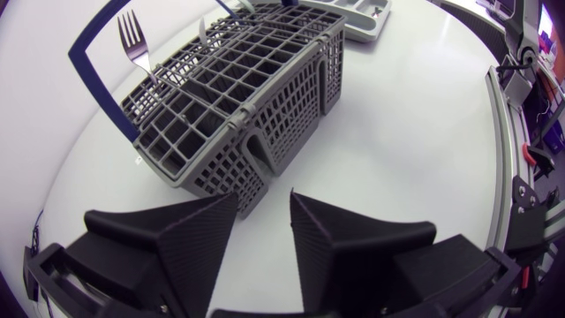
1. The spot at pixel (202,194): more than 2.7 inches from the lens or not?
Yes.
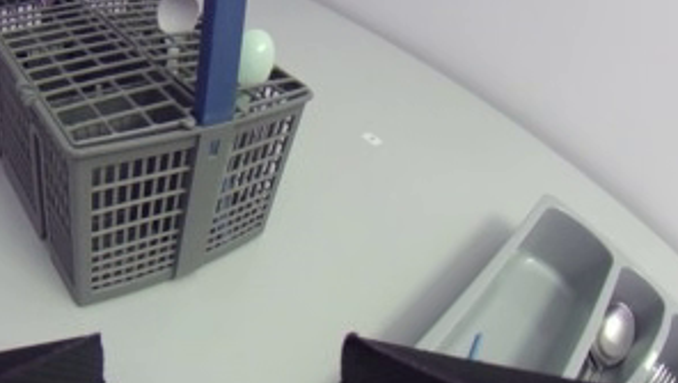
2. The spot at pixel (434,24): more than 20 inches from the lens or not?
Yes.
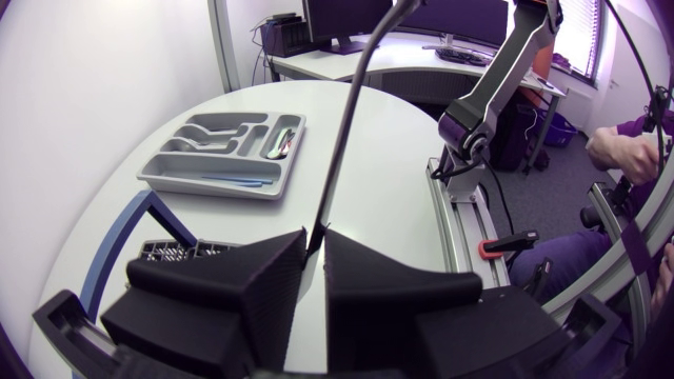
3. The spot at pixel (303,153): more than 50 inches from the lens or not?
No.
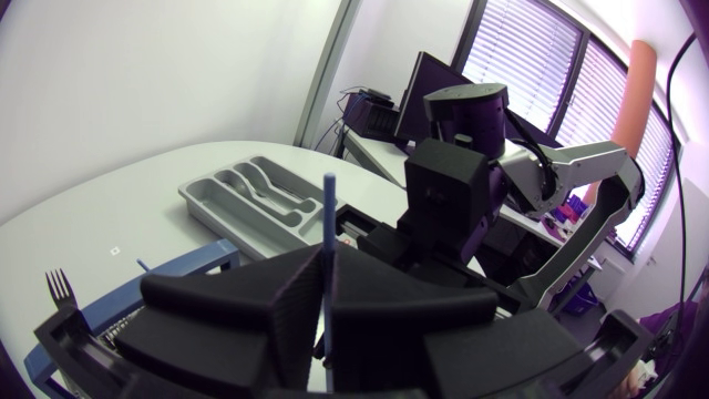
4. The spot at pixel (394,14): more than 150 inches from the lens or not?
No.
